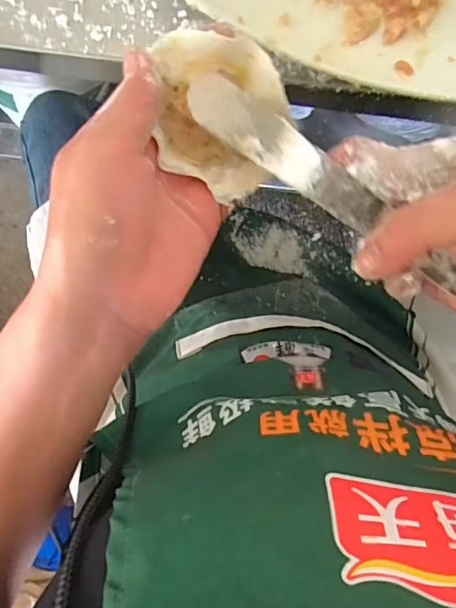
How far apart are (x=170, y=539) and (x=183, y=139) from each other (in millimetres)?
175

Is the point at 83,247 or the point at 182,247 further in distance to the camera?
the point at 182,247

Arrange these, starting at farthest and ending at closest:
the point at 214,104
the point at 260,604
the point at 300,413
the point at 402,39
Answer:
the point at 402,39
the point at 300,413
the point at 214,104
the point at 260,604

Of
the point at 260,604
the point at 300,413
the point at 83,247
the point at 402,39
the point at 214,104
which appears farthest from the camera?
the point at 402,39

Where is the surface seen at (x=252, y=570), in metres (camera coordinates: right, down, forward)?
(0.008, 0.086, 0.156)

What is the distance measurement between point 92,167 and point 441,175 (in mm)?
144

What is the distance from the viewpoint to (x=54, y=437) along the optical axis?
0.224m

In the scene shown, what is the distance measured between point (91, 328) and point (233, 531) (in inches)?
3.71

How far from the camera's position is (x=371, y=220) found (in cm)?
21.7

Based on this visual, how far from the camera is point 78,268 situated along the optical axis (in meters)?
0.184

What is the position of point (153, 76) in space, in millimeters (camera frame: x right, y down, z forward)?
(-32, -97, 207)

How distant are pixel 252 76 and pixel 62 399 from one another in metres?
0.169

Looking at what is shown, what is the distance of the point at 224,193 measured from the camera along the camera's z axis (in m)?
0.242

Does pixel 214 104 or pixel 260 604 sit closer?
pixel 260 604

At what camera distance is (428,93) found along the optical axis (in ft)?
0.803

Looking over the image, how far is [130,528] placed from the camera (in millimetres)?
174

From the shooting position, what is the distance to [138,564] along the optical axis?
0.521 feet

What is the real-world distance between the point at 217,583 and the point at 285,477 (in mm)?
48

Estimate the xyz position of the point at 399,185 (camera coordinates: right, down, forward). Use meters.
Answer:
(0.072, -0.050, 0.203)

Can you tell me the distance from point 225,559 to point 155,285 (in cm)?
10.8

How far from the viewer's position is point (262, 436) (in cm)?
21.2

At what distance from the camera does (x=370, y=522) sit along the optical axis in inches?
6.86

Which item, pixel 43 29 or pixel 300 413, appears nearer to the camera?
pixel 300 413
